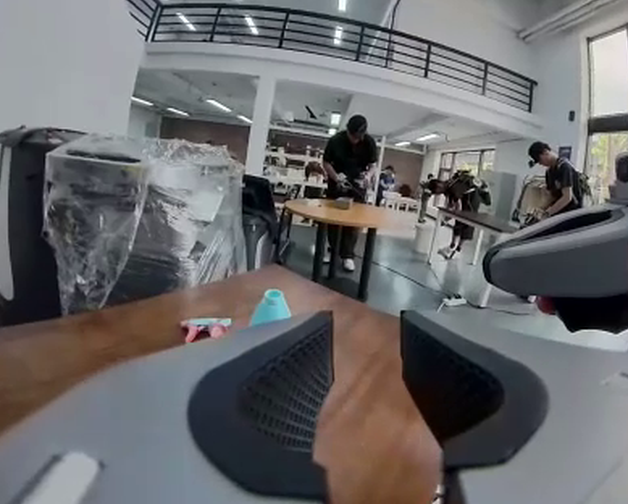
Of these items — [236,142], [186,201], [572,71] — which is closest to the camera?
[186,201]

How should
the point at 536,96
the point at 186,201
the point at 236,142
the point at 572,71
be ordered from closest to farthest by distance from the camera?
the point at 186,201, the point at 572,71, the point at 536,96, the point at 236,142

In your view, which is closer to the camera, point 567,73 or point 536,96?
point 567,73

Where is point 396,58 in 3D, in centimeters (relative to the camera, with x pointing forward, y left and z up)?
(297.7, -123.4, 309.6)

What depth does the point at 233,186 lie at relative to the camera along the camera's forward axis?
898 mm

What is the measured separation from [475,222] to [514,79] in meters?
3.650

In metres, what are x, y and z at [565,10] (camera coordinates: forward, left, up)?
(1.304, -3.945, 3.718)

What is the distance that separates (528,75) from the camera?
2694mm

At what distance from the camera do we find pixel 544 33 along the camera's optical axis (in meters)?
2.018

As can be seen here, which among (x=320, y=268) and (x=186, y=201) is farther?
(x=320, y=268)

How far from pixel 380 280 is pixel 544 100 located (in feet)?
14.908

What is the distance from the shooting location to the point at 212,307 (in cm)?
53.1

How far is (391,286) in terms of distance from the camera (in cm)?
227.5

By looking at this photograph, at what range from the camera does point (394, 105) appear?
11.435ft

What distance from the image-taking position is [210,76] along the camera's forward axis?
3.470 metres

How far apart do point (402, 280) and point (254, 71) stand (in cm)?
362.3

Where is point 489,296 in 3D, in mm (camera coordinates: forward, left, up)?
(2049, -1683, -522)

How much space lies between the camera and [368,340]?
0.481 metres

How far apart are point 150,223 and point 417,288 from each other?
7.306 feet

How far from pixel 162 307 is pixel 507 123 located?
16.466 feet

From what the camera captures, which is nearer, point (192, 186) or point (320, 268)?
point (192, 186)

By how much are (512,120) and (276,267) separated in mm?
4775

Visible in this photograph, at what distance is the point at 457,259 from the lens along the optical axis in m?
3.061
